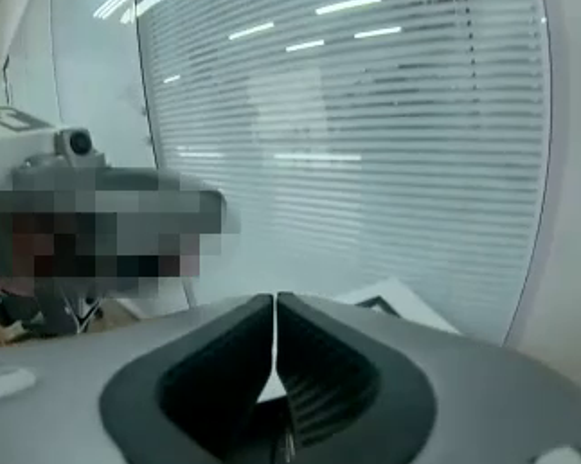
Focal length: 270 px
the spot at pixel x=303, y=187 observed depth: 70.5 centimetres.
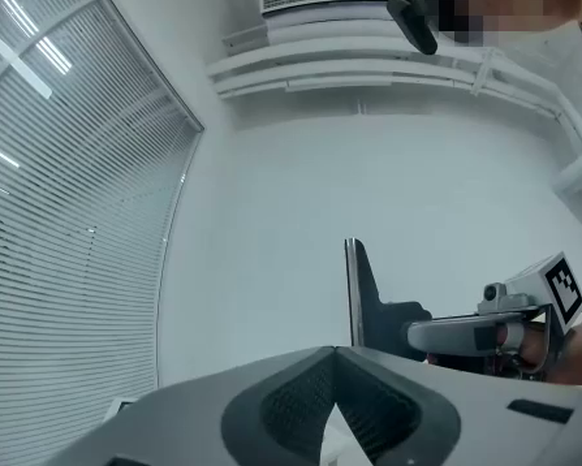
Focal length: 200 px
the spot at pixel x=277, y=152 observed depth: 149.4 centimetres.
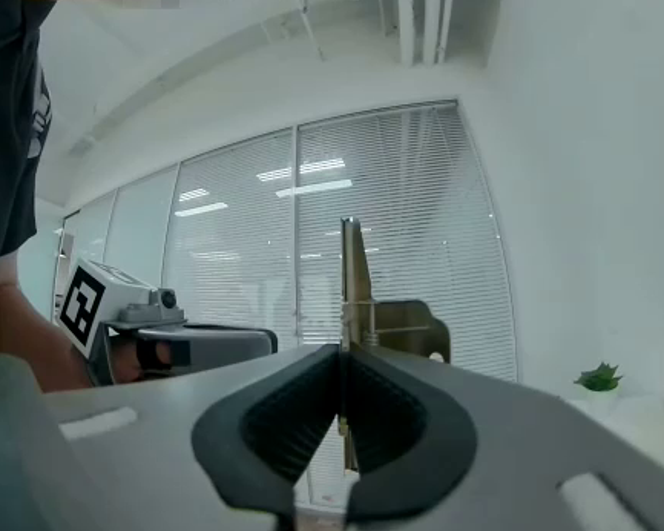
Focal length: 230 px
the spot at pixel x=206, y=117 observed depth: 178.2 centimetres.
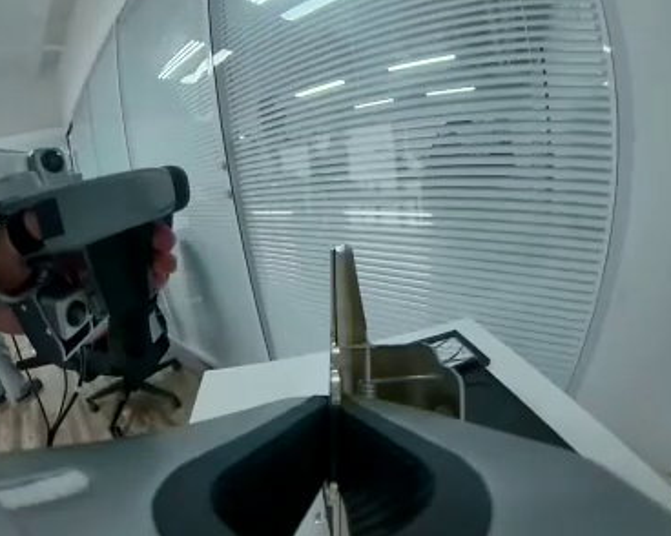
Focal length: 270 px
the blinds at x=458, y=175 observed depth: 60.1 centimetres.
